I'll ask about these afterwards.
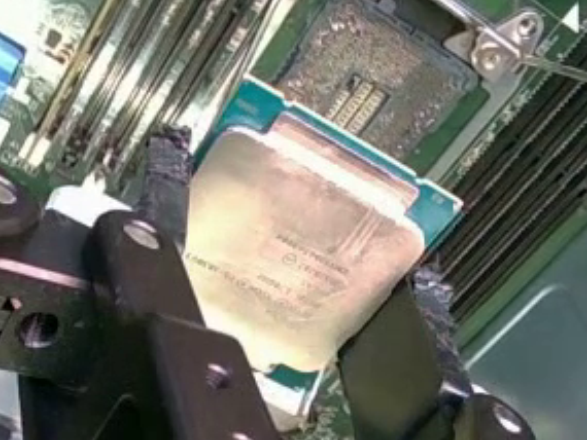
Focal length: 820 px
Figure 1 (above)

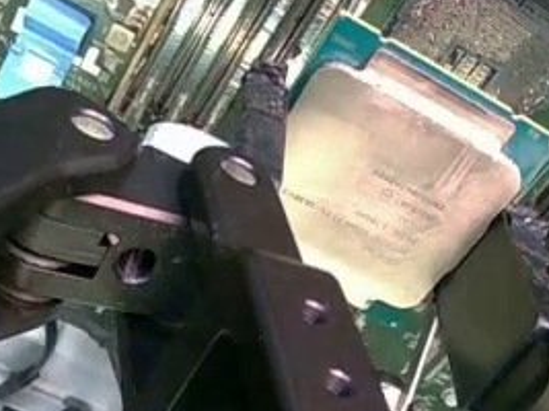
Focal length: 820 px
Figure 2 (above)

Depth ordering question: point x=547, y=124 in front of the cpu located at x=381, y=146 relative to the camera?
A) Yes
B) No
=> B
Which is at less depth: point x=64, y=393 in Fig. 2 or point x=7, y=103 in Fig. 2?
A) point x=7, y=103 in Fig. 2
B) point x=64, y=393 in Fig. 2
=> A
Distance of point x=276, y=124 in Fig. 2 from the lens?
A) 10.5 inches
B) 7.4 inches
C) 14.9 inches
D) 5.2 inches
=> D
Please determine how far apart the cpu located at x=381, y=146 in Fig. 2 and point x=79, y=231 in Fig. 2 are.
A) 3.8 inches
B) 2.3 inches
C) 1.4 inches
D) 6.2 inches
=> B
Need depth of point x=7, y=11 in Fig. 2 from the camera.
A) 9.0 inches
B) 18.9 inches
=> A
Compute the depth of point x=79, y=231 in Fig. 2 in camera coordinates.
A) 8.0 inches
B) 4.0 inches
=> B
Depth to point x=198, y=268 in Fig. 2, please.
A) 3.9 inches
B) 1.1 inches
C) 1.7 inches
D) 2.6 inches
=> A
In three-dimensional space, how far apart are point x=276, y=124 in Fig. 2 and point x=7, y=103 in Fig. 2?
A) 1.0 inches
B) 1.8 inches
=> B
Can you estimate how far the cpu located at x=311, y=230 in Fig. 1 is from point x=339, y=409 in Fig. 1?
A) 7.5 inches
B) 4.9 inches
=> A
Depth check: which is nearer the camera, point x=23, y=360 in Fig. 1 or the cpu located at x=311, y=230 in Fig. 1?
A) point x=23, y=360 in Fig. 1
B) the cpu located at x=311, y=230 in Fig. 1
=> A
